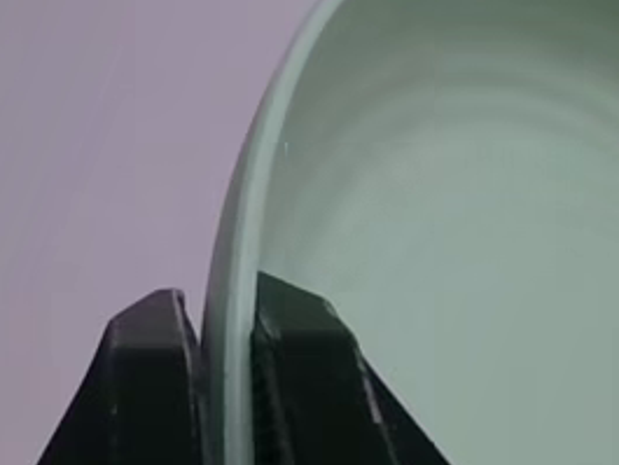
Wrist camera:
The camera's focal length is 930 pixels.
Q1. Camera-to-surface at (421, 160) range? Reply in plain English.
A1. Around 5.5 inches.

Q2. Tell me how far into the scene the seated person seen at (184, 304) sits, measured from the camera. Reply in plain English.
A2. I'd need a view that shows the seated person, and this one doesn't.

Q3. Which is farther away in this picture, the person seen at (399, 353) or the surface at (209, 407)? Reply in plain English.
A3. I can't spot any person.

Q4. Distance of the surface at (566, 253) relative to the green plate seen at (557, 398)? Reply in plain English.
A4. Close to 1.0 inches.

